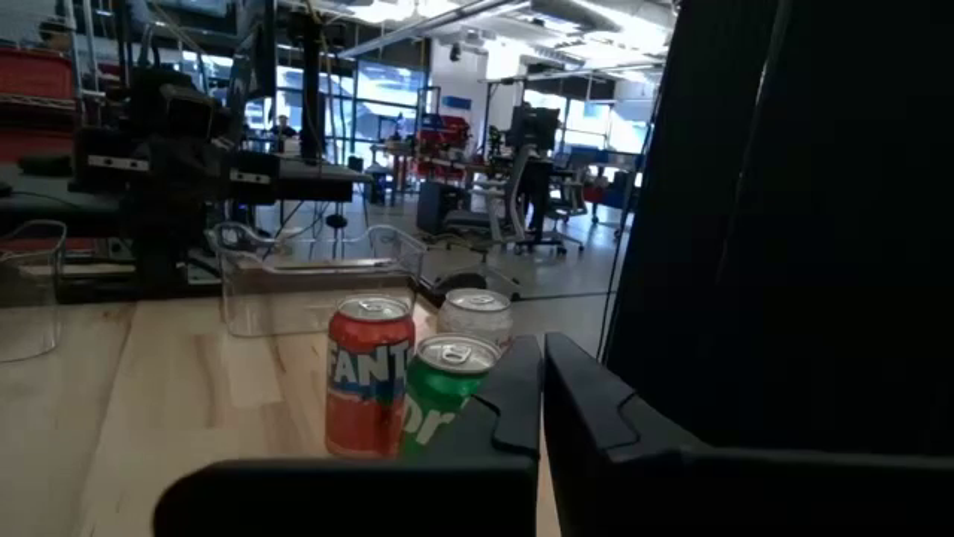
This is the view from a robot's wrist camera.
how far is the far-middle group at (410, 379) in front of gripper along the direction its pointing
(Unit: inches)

roughly 6.2 in

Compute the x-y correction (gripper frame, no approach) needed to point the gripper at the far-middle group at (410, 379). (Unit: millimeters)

left by 54 mm / down by 110 mm

